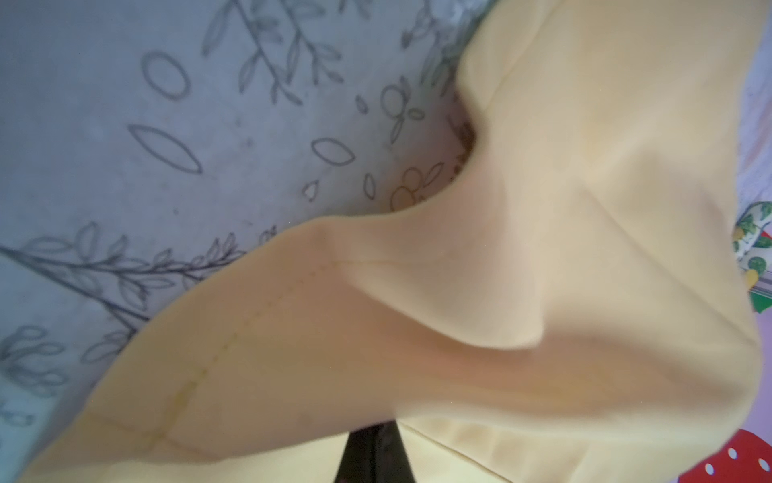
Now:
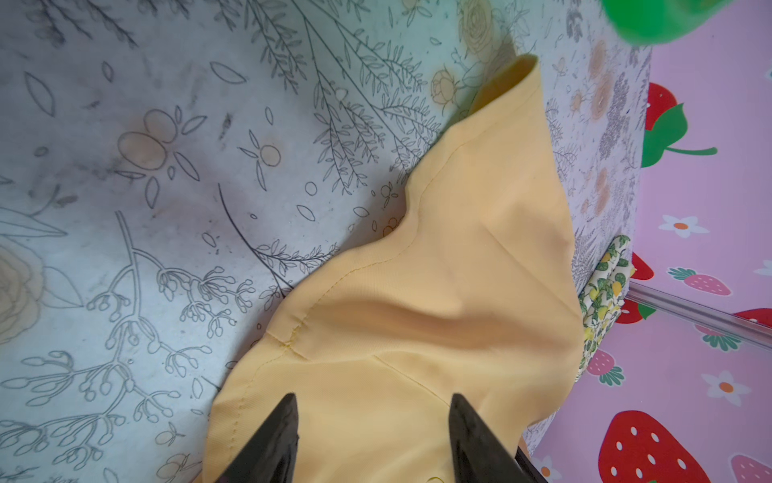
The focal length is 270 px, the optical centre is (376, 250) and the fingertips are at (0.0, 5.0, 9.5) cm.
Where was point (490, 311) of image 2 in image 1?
[592, 330]
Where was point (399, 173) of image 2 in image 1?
[427, 57]
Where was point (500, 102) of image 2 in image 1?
out of view
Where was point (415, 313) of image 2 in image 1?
[454, 343]
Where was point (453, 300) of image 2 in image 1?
[527, 318]
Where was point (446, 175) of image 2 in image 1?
[534, 71]
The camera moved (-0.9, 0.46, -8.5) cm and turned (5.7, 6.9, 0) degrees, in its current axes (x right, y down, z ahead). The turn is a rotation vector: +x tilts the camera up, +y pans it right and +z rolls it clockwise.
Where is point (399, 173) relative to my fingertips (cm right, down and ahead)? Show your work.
In image 1: (427, 57)
Lens distortion: small
Corrected for the turn = (427, 57) rotated by (-5.7, -6.9, 0) degrees = (392, 97)
Parallax in y = 97 - 173 = -76 px
Pixels from centre = 97 - 250 = -153 px
Depth = (focal length * move down - pixels from centre * move ahead) / parallax = (270 * 0.46 - (-153) * (-8.5)) / (-76) = (124.2 - 1300.5) / (-76) = -1176.3 / (-76) = 15.5 cm
Right of the camera ≈ 1.3 cm
Down from the camera ≈ -4.1 cm
From the fingertips = (right, down, depth) - fingertips = (1.3, -4.1, 15.5) - (0.0, 5.0, 9.5) = (1.3, -9.1, 6.0) cm
Between the fingers? no
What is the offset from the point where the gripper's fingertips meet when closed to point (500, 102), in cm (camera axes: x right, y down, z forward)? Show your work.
In image 1: out of view, so can't triangulate
Depth ≈ 16.3 cm
Right of the camera ≈ 7.5 cm
Down from the camera ≈ -8.4 cm
From the fingertips = (right, down, depth) - fingertips = (7.5, -8.4, 16.3) - (0.0, 5.0, 9.5) = (7.5, -13.4, 6.8) cm
Between the fingers? no
